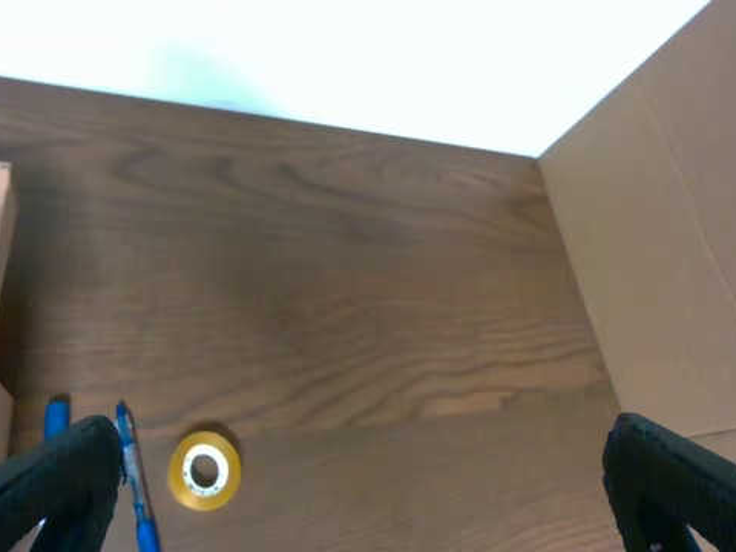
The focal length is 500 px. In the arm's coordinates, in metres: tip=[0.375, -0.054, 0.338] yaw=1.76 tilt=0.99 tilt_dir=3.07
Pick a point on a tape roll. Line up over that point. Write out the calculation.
Tape roll: pixel (201, 496)
Going straight down, the gripper lands at: (192, 527)
Offset right in the picture ≈ 0.002 m
Offset up in the picture ≈ 0.021 m
Picture right, in the arm's axes = (cos(yaw), sin(yaw)) = (cos(1.76), sin(1.76)) = (-0.188, 0.982)
Picture up, in the arm's axes = (-sin(yaw), cos(yaw)) = (-0.982, -0.188)
Move = offset right * picture right + offset up * picture up = 0.002 * (-0.188, 0.982) + 0.021 * (-0.982, -0.188) = (-0.021, -0.002) m
New position = tip + move = (0.375, -0.054) + (-0.021, -0.002) = (0.354, -0.056) m
Distance to move = sqrt((-0.021)^2 + (-0.002)^2) = 0.021 m
Already lined up (within 0.02 m)? 0.021 >= 0.02, so no
